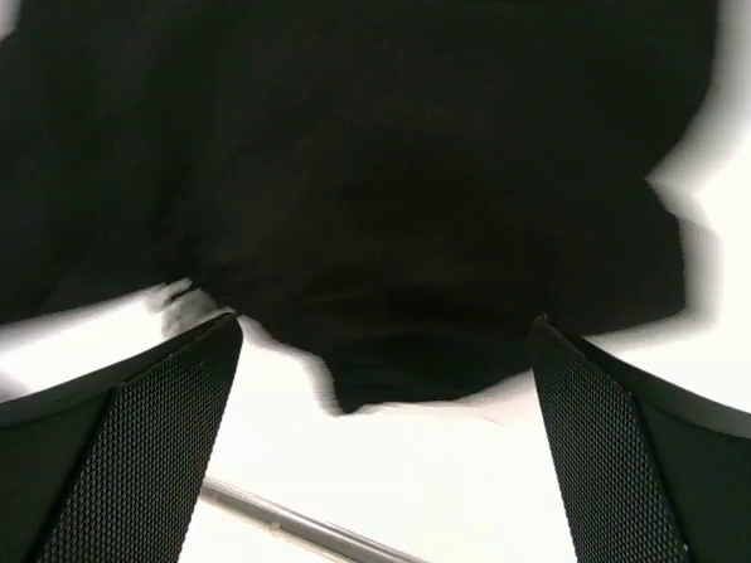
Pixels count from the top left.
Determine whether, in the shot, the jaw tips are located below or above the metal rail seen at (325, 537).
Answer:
The jaw tips appear above the metal rail seen at (325, 537) in the shot.
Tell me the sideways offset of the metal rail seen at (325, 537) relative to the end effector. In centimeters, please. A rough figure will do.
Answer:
It's 6cm left.
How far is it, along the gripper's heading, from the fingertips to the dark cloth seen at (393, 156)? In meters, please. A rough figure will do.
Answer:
0.14m or so.
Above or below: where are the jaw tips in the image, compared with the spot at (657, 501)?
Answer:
In the image, the jaw tips are above the spot at (657, 501).
